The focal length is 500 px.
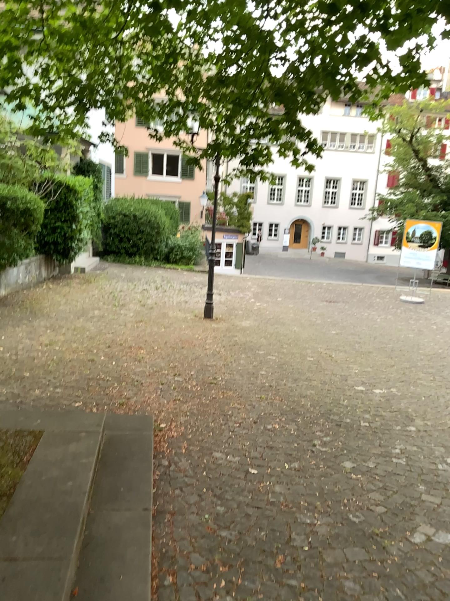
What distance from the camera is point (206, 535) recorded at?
2.63m

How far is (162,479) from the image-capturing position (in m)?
3.20

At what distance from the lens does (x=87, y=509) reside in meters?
2.44

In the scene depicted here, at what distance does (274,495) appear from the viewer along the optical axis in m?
3.08

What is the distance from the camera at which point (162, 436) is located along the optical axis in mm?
3811

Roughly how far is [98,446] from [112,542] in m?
0.77

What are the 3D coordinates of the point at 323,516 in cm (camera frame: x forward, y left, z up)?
(288, -56, -125)

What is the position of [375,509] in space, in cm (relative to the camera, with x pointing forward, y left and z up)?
(299, -89, -126)

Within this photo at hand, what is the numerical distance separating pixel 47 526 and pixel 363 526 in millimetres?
1698

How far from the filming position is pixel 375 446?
3.93 m

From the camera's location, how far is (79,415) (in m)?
3.40

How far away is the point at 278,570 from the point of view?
239 centimetres

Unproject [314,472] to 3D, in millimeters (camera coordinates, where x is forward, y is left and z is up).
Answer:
(3424, -604, -1185)

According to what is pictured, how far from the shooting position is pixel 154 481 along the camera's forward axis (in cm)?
316

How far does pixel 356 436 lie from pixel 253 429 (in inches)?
33.3
